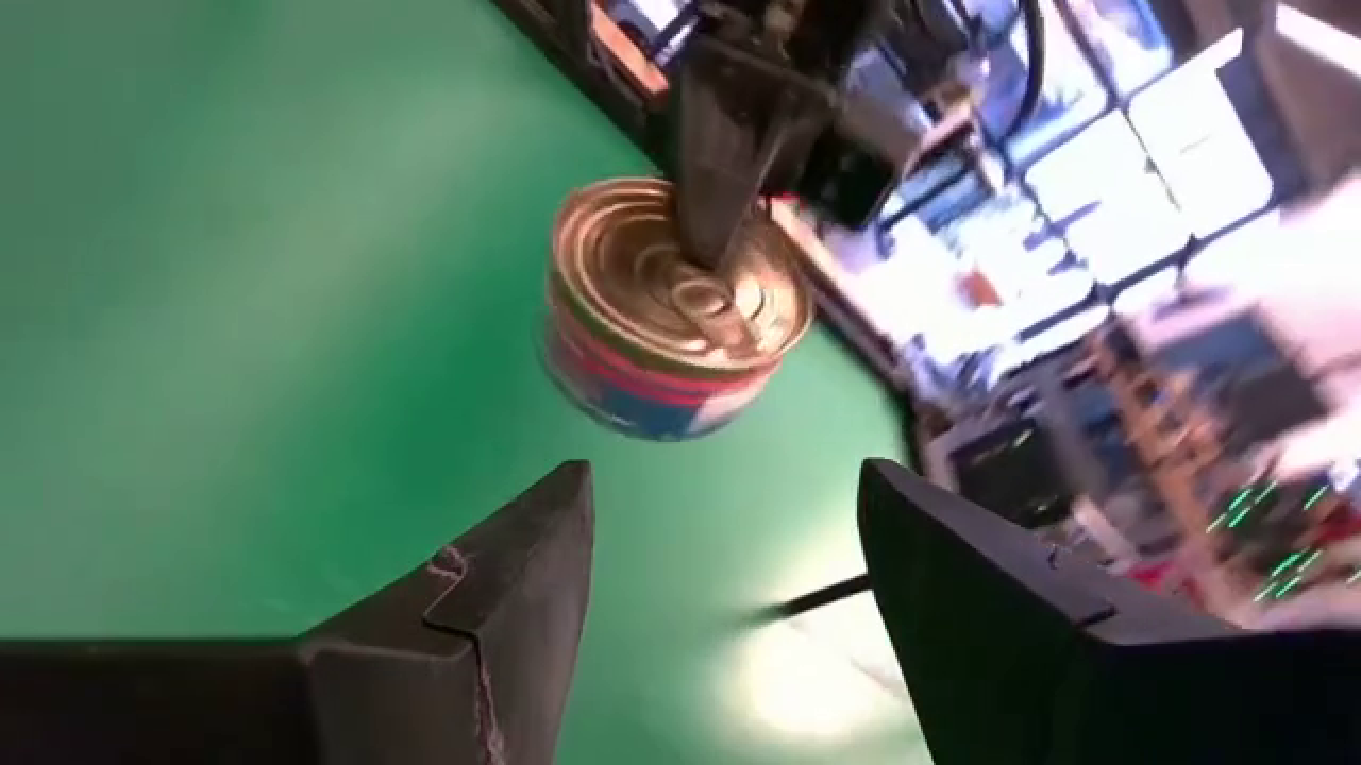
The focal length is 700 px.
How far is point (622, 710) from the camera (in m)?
0.30
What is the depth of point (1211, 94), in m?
3.78
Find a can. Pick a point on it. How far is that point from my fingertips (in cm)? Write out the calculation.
Where the fingertips would meet: pixel (742, 495), depth ≈ 10.9 cm
Can: pixel (668, 336), depth ≈ 19.3 cm
Forward = object depth - fingertip depth = 19.3 - 10.9 = 8.4 cm
Right of the fingertips ≈ -1.2 cm
Down from the fingertips ≈ -3.0 cm
Distance = sqrt(forward^2 + right^2 + down^2) = sqrt(8.4^2 + (-1.2)^2 + (-3.0)^2) = 9.0 cm
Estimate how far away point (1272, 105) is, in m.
3.73
